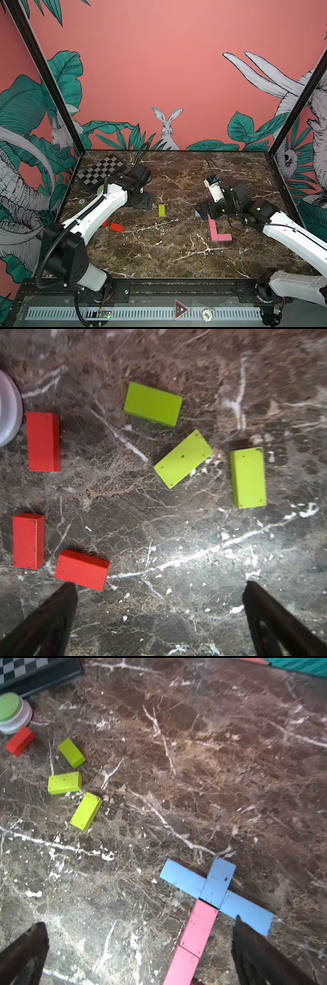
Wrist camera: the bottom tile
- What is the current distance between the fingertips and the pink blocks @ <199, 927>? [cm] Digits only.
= 18.5
